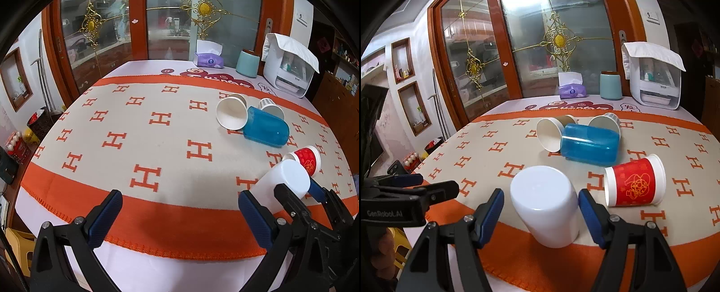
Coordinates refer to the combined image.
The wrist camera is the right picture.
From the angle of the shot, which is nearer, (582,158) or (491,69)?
(582,158)

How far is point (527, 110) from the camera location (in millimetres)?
566

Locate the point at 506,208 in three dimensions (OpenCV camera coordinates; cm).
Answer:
(-5.4, 8.3, 19.9)

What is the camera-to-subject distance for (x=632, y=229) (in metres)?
0.065

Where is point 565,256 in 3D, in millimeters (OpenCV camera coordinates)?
(29, 118, 126)

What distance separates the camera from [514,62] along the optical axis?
2.296ft

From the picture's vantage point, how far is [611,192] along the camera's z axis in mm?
141

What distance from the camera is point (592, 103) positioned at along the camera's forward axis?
1.723 ft

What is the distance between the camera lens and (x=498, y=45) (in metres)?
0.625

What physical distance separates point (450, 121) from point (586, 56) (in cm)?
137.1

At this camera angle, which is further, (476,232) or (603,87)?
(603,87)

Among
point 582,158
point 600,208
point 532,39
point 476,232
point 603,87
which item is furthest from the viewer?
point 532,39

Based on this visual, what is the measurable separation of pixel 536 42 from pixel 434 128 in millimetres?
1449

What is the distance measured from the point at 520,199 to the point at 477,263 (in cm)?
6.2

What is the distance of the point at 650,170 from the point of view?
0.124 meters

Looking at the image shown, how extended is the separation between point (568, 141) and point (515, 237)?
0.576 feet

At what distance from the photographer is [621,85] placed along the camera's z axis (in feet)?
1.626
